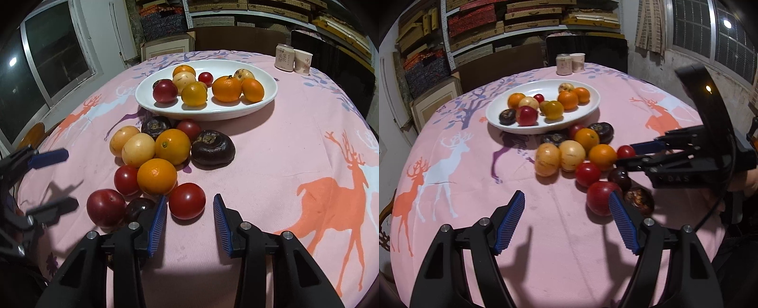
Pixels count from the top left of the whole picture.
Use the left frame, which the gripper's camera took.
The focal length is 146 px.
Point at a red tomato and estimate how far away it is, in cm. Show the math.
Position in the image: (187, 201)
Edge pixels: (168, 201), (206, 201)
Apparent span = 206 − 168 = 38 px
Real span ≈ 3.0 cm
Distance = focal length × real span / apparent span = 146 × 3.0 / 38 = 11.5 cm
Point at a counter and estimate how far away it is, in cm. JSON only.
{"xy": [272, 166], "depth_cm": 13.7}
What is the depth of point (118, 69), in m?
1.175
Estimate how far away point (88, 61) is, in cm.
89.3
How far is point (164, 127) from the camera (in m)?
0.176
